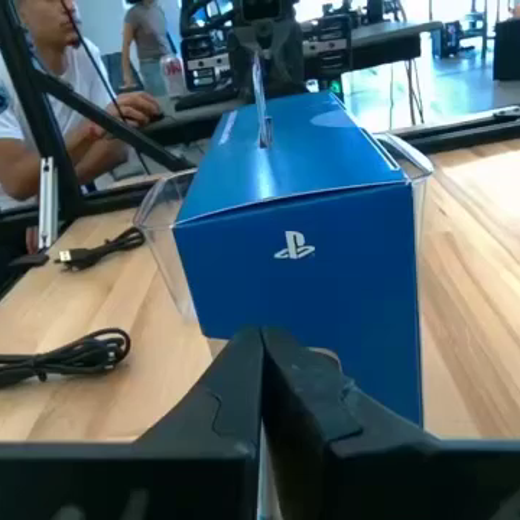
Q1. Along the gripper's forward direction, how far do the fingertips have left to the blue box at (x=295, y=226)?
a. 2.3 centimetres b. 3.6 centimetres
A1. a. 2.3 centimetres

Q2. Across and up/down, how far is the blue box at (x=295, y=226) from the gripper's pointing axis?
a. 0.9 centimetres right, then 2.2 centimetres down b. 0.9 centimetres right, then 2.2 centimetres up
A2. b. 0.9 centimetres right, then 2.2 centimetres up

